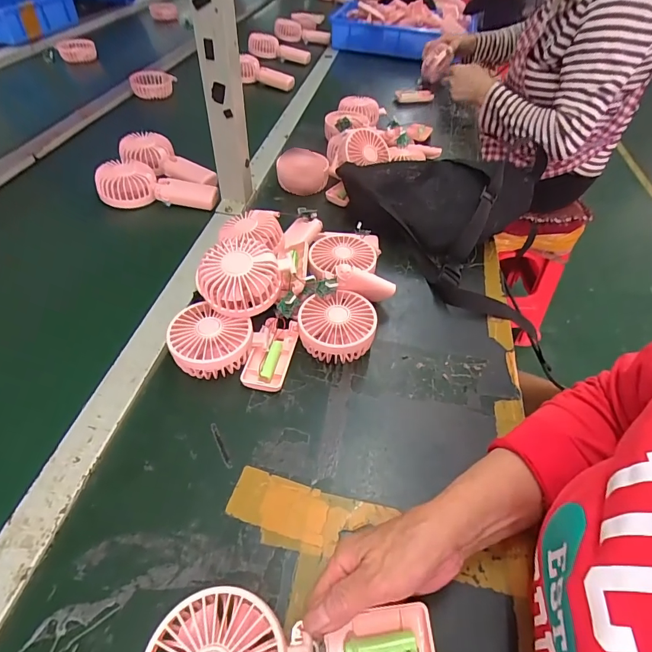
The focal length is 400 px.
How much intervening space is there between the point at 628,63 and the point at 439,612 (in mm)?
958

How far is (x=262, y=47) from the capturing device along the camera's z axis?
42.06 inches

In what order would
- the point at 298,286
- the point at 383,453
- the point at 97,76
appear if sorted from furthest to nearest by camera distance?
the point at 97,76 → the point at 298,286 → the point at 383,453

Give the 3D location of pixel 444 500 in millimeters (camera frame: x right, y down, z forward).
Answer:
(85, 125, 287)

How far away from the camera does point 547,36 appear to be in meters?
0.84

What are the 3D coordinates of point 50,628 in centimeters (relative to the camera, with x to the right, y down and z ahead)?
(-19.7, 21.7, 29.6)

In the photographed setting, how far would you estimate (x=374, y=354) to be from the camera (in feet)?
1.53

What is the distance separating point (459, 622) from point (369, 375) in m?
0.23

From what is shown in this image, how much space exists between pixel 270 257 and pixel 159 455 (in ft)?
0.74

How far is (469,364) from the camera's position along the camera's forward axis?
46.4 centimetres

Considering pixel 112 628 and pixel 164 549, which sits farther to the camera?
pixel 164 549

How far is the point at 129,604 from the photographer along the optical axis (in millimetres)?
307

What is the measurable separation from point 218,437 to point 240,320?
0.12m

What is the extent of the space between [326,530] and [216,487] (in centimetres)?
10.6

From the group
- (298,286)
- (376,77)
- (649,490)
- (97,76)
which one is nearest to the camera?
(649,490)

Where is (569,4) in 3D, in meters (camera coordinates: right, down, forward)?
(0.487, -0.641, 0.788)

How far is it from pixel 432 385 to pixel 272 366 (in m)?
0.18

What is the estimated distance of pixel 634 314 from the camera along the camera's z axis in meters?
1.43

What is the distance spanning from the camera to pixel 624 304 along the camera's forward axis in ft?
4.78

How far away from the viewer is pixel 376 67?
118.2 centimetres

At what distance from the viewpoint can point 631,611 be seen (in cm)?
17.3

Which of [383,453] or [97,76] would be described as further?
[97,76]
